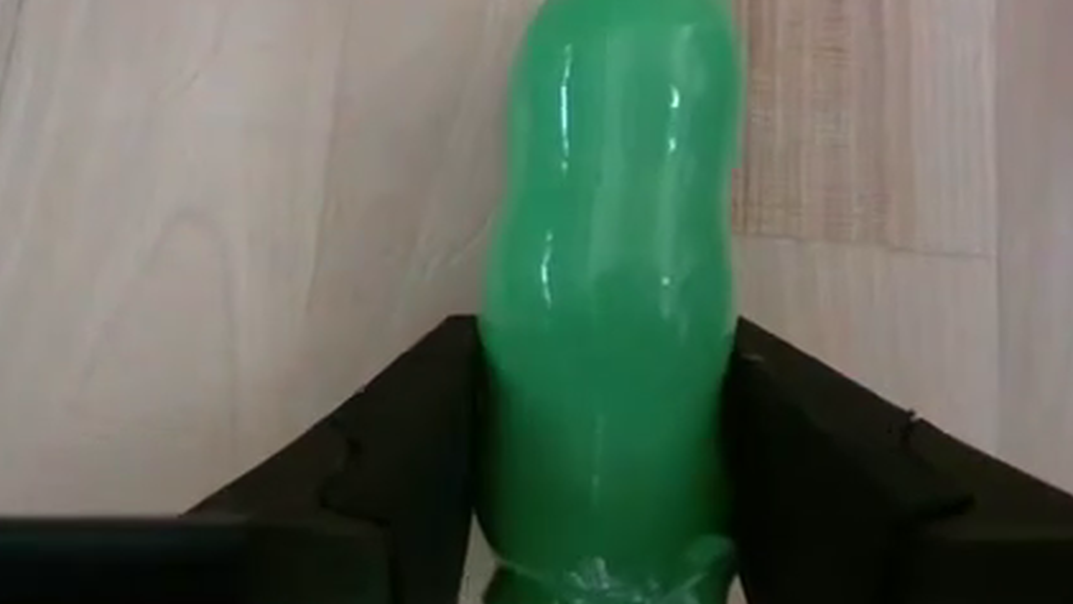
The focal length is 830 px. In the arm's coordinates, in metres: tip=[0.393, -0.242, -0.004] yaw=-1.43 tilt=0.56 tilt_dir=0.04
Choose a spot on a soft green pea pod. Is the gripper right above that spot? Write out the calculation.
Soft green pea pod: pixel (607, 251)
Where the gripper would land: (570, 352)
Offset right in the image ≈ 0.000 m
Offset up in the image ≈ 0.008 m
Image right, in the arm's axes = (cos(yaw), sin(yaw)) = (cos(-1.43), sin(-1.43)) = (0.140, -0.990)
Image up, in the arm's axes = (-sin(yaw), cos(yaw)) = (0.990, 0.140)
Move = offset right · image right + offset up · image up = 0.000 · (0.140, -0.990) + 0.008 · (0.990, 0.140) = (0.008, 0.001) m
Goal = tip + move = (0.393, -0.242) + (0.008, 0.001) = (0.401, -0.241) m
Distance to move = √(0.008² + 0.001²) = 0.008 m
Lined up (within 0.02 m)? 0.008 < 0.02, so yes
